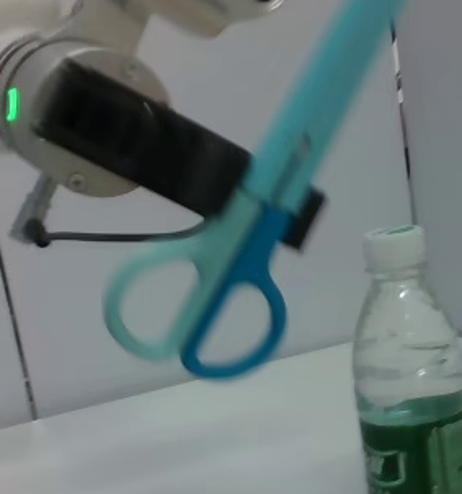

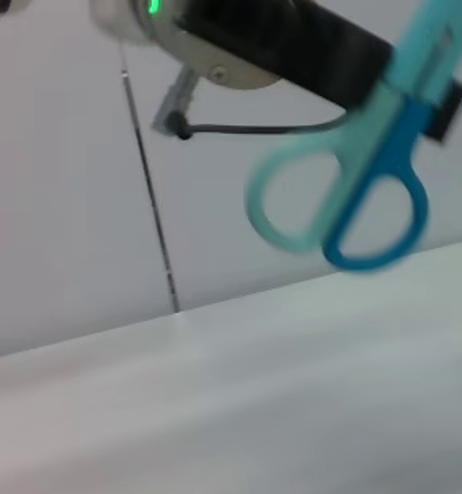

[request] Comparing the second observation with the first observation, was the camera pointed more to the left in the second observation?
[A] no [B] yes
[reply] [B]
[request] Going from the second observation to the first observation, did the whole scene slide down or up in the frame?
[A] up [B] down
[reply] [B]
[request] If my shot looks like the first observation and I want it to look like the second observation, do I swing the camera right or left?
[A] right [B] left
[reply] [B]
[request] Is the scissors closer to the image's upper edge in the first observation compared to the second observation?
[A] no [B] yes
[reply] [A]
